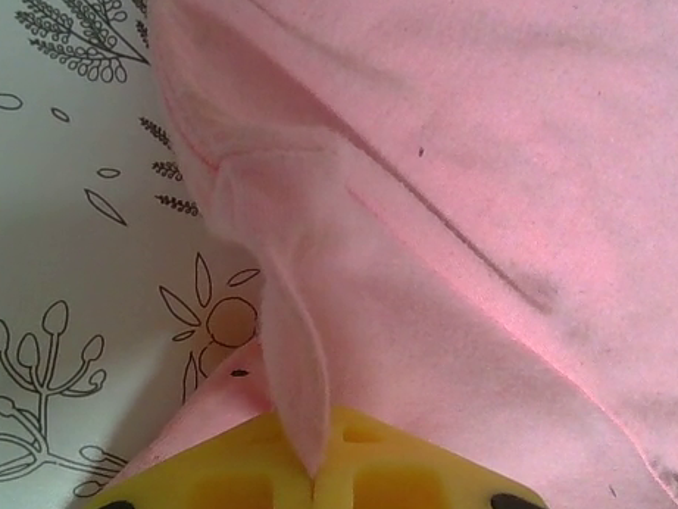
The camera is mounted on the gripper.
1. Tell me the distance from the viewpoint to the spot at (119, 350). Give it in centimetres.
10.4 centimetres.
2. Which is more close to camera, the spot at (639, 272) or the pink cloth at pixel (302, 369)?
The pink cloth at pixel (302, 369).
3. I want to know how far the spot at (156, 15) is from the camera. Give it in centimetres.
9.8 centimetres.
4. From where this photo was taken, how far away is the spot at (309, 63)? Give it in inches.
4.4 inches.
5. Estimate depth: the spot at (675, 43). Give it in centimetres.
16.7 centimetres.
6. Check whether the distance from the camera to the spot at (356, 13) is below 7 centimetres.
No.
